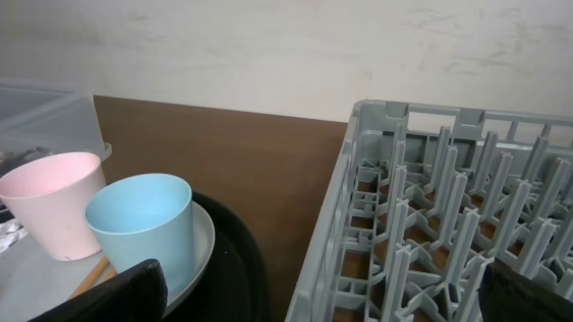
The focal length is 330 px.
left or right to line up w/ the plate at x=203, y=222?
Answer: The plate at x=203, y=222? left.
In image terms, is the pink cup at x=55, y=195 left of the end effector? Yes or no?
Answer: Yes.
What is the forward (approach-axis) distance from the jaw tips to the blue cup at x=138, y=210?
Answer: Still 170 millimetres.
